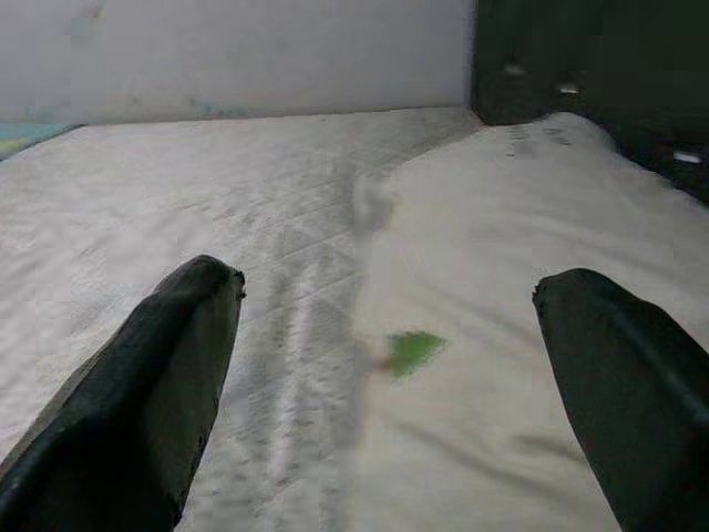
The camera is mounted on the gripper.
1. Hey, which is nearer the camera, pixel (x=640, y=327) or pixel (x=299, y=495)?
pixel (x=640, y=327)
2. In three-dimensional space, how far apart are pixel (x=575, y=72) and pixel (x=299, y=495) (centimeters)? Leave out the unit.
63.6
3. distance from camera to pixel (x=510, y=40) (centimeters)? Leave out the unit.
89.5
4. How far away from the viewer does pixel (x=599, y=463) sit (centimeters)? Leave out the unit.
8.0
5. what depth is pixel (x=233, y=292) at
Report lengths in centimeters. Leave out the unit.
9.8
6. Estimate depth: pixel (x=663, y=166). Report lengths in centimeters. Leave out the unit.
46.0
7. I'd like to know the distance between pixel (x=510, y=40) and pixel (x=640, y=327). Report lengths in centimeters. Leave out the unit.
97.2
